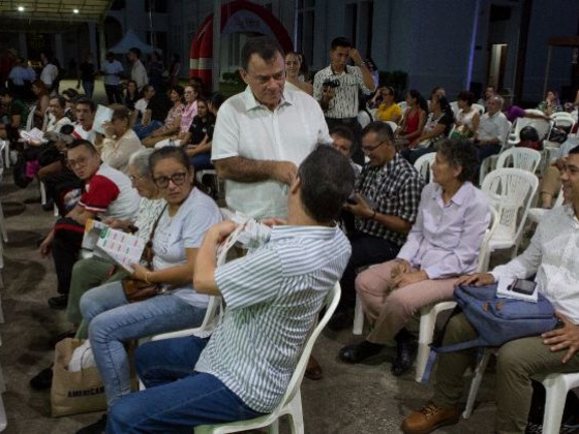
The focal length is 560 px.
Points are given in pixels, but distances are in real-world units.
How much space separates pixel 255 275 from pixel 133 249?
3.53 feet

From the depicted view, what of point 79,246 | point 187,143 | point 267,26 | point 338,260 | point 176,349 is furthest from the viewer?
point 267,26

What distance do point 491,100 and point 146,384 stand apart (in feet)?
18.8

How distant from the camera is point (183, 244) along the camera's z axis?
2418 mm

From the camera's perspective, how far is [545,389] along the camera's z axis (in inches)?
92.2

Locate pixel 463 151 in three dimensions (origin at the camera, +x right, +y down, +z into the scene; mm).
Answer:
(925, -349, 2985)

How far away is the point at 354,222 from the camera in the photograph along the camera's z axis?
368 centimetres

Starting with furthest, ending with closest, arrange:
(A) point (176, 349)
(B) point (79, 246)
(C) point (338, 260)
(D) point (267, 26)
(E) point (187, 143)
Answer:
(D) point (267, 26) > (E) point (187, 143) > (B) point (79, 246) > (A) point (176, 349) > (C) point (338, 260)

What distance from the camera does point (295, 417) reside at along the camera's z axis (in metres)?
2.00

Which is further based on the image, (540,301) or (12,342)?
(12,342)

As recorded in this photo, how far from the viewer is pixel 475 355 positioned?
2768 mm

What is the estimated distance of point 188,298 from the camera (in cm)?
239

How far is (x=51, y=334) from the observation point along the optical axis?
341 centimetres

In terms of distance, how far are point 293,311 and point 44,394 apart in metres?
1.83

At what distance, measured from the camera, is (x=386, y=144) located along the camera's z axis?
3295 mm

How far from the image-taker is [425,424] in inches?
99.4

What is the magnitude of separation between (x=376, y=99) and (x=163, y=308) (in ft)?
24.5

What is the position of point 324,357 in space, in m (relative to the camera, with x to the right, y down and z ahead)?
(0.20, 0.81, 3.23)

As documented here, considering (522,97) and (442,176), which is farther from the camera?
(522,97)

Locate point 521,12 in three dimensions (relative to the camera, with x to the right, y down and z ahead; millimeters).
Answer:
(6591, -5804, 16011)

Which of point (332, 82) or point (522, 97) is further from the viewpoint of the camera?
point (522, 97)

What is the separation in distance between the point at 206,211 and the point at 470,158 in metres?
1.47

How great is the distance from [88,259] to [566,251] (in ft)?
7.80
